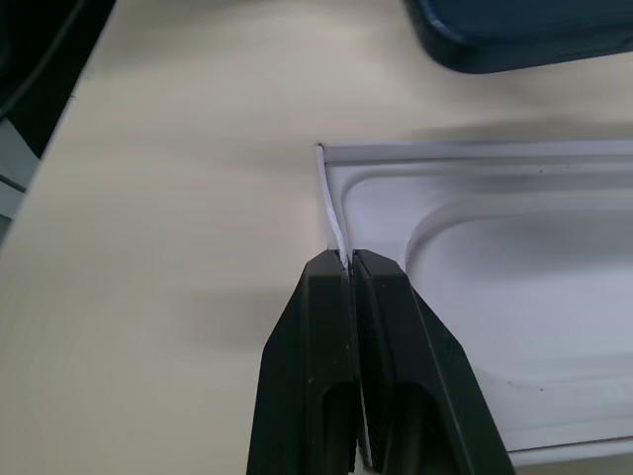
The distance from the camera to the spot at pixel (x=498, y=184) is 5 inches.
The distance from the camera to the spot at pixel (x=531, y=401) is 4 inches.
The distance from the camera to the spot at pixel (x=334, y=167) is 5 inches.
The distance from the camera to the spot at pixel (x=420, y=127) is 6 inches.
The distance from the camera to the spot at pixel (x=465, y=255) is 4 inches.
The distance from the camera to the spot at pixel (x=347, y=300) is 3 inches.
